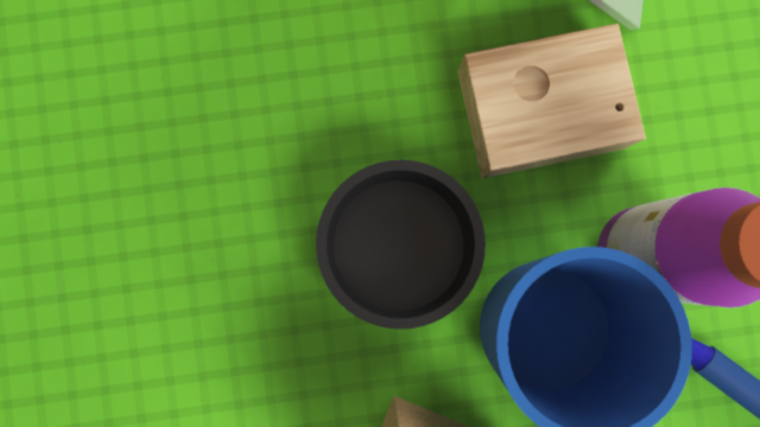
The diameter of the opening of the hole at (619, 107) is 0.4 cm.
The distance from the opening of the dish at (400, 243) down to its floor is 2.4 cm.
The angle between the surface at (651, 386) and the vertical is 4°.
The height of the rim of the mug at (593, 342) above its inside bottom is 7.0 cm.
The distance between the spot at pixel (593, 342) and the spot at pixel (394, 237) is 10.9 cm.
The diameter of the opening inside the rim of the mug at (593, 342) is 6.7 cm.
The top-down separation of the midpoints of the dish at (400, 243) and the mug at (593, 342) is 8.4 cm.
